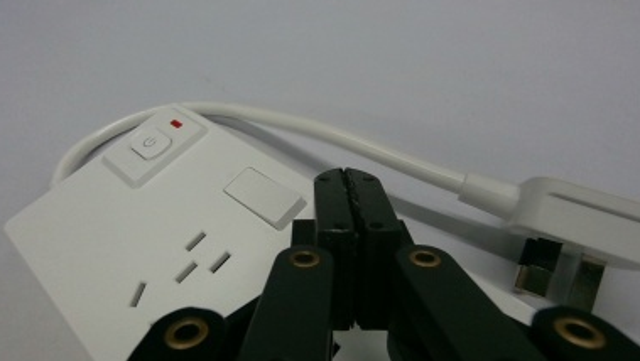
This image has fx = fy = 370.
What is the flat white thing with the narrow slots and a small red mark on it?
It is a power strip.

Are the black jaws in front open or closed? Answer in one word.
Closed

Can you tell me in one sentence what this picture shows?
A black gripper is in front of a white power strip with its cord and plug lying on a plain pale surface.

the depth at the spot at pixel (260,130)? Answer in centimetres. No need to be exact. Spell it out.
nineteen centimetres

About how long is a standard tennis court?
About 24 metres (78 feet)

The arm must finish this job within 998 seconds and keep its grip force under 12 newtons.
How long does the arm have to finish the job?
It has 998 seconds.

